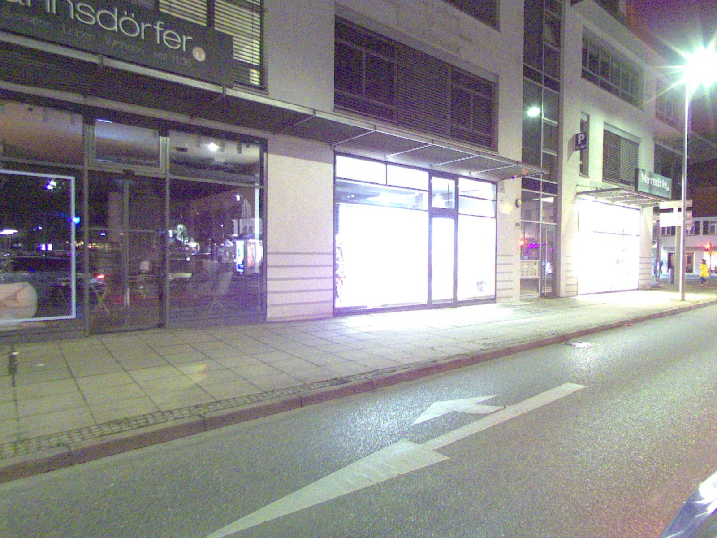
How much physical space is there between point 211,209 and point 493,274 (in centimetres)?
871

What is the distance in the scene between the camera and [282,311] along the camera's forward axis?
8.95 metres

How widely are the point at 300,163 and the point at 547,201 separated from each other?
10931 millimetres

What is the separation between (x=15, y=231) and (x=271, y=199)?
1009 inches

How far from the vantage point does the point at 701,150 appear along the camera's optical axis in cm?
2412

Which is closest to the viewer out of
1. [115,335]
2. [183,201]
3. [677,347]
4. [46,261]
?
[115,335]

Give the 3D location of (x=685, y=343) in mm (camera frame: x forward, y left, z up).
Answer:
(8064, -5890, -1288)

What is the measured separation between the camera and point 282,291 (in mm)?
8930

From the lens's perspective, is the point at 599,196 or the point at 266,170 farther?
the point at 599,196

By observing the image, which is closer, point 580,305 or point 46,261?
point 580,305

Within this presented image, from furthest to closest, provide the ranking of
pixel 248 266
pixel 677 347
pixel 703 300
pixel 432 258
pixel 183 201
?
1. pixel 703 300
2. pixel 183 201
3. pixel 432 258
4. pixel 248 266
5. pixel 677 347

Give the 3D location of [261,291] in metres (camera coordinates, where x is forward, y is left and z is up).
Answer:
(8.69, 1.89, -0.43)

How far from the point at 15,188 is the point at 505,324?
16975mm

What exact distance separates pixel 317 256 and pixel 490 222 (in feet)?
21.8

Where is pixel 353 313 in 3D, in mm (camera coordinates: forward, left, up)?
(10067, 111, -967)

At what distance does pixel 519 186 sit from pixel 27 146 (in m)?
13.0

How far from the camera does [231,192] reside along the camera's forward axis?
1232 centimetres

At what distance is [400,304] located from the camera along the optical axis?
1096 centimetres

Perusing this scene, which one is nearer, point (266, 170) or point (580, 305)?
point (266, 170)

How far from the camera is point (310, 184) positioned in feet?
30.4

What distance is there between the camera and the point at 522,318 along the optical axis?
10.1 m

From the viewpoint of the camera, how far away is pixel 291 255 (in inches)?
355

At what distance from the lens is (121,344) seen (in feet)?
20.8
